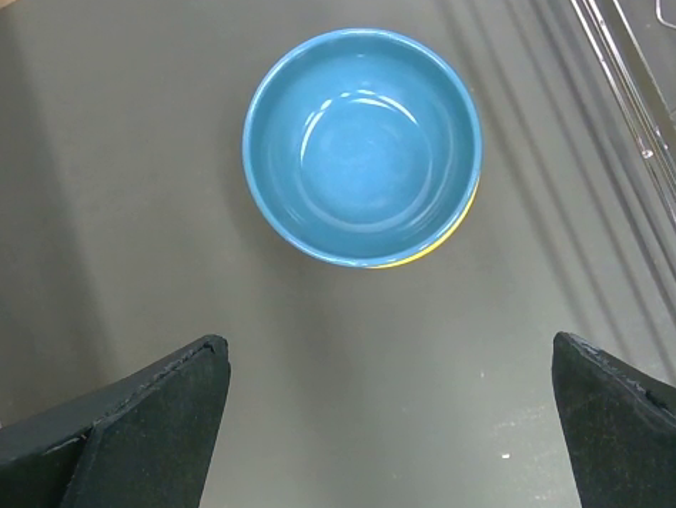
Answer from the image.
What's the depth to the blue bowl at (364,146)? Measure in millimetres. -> The distance between the lens and the blue bowl at (364,146) is 311 millimetres.
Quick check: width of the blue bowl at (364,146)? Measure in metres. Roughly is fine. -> The estimated width of the blue bowl at (364,146) is 0.12 metres.
